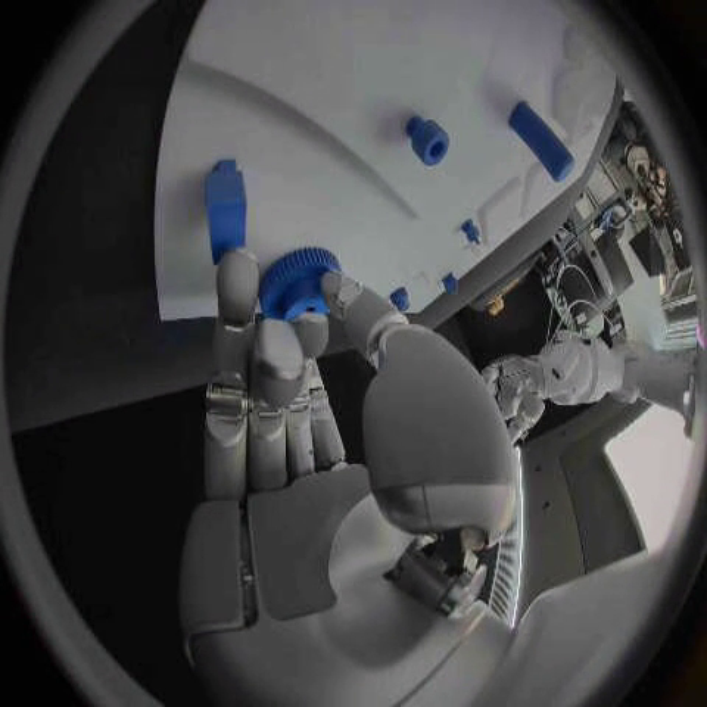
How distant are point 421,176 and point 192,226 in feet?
0.384

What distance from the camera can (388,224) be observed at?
0.125 m

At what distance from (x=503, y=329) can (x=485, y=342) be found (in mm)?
308

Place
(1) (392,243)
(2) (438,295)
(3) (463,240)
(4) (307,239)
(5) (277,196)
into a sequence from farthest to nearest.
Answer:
(2) (438,295) → (3) (463,240) → (1) (392,243) → (4) (307,239) → (5) (277,196)

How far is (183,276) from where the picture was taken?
8.2 cm

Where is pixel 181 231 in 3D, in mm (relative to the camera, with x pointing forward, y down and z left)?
(63, -43, 73)

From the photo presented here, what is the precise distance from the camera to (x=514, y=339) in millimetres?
2198

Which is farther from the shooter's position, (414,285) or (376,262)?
(414,285)

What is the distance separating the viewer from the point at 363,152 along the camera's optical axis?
0.066 meters

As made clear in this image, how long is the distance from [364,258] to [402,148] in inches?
3.19

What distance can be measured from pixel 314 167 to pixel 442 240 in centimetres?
15.3

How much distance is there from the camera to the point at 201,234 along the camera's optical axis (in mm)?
71

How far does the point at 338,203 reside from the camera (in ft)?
0.310

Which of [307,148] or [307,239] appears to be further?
[307,239]

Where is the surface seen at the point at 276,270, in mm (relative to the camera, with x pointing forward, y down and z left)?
(111, -40, 43)

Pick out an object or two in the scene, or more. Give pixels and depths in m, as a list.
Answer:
- blue toothed gear [301, 282]: 0.125 m

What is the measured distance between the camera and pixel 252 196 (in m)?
0.070

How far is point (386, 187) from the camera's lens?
3.79 inches
